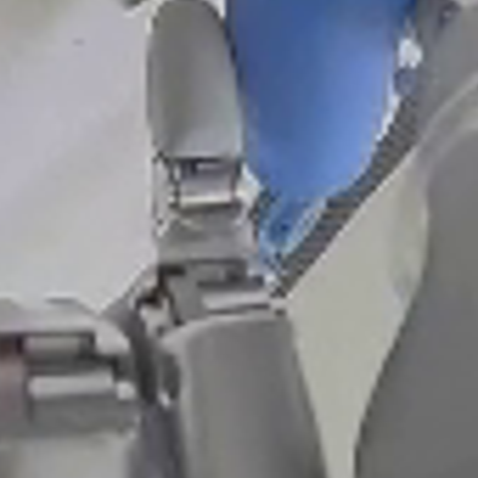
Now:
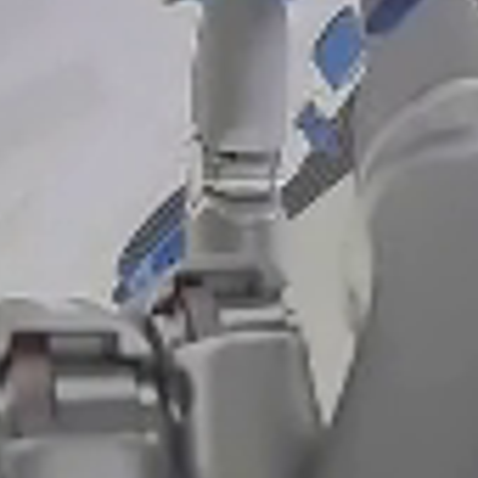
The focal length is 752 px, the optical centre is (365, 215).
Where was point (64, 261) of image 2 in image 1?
hidden
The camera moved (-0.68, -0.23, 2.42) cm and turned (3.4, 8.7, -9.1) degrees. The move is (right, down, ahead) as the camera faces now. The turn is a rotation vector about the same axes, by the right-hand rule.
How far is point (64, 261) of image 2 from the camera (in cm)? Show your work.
In image 1: hidden, so can't triangulate
Depth by eye ≈ 26.5 cm
